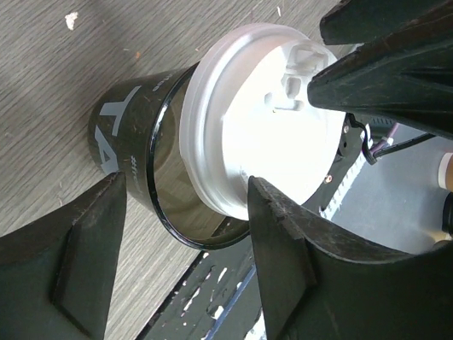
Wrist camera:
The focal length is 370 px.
[request] how far is the cup near [211, 124] away from the gripper tips
[reply] Approximately 2.8 cm
[request] Which way should the end effector shift to line up with the lid near [256, 132], left or right?
[reply] Right
[request] What advance is still needed to bring the fingertips level with the lid near [256, 132]?
[reply] Approximately 1.2 cm
